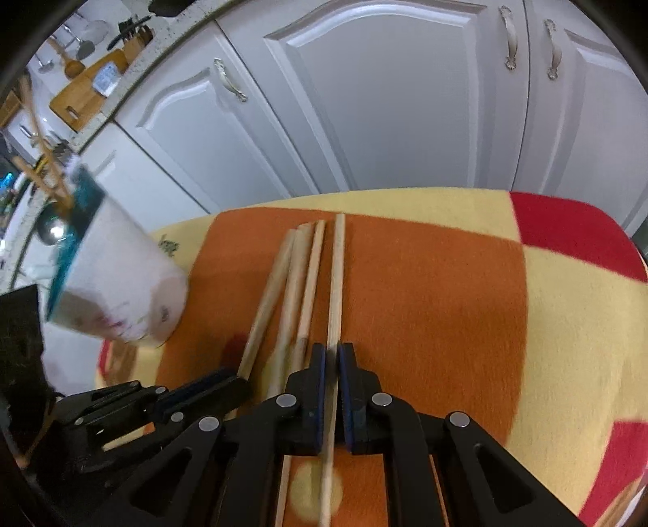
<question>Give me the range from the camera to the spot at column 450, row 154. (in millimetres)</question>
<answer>About 367 mm</answer>
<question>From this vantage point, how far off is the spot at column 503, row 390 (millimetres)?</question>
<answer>About 93 mm</answer>
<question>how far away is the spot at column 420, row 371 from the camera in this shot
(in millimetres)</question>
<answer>About 114 mm</answer>
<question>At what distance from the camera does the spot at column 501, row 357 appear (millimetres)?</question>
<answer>About 100 mm</answer>
